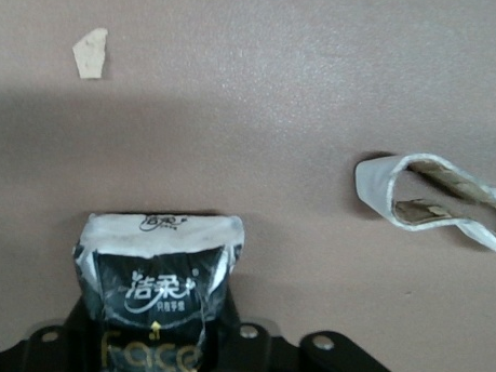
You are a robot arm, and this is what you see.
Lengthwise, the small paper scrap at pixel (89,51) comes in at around 1.6 cm.
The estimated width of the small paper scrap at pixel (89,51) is 1.1 cm.
